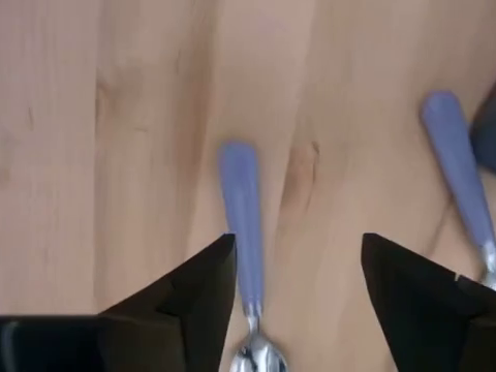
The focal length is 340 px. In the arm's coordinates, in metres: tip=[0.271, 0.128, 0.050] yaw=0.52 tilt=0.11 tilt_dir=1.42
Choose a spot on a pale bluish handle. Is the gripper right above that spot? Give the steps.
Pale bluish handle: pixel (242, 223)
Going straight down, the gripper lands at: (286, 190)
Offset right in the image ~ -0.022 m
Offset up in the image ~ -0.016 m
Image right, in the arm's axes = (cos(yaw), sin(yaw)) = (cos(0.52), sin(0.52)) = (0.868, 0.497)
Image up, in the arm's axes = (-sin(yaw), cos(yaw)) = (-0.497, 0.868)
Move = offset right * image right + offset up * image up = -0.022 * (0.868, 0.497) + (-0.016) * (-0.497, 0.868) = (-0.011, -0.025) m
Goal = tip + move = (0.271, 0.128) + (-0.011, -0.025) = (0.260, 0.103) m
Length of the move = sqrt((-0.011)**2 + (-0.025)**2) = 0.027 m
Lined up (within 0.02 m)? 0.027 >= 0.02, so no
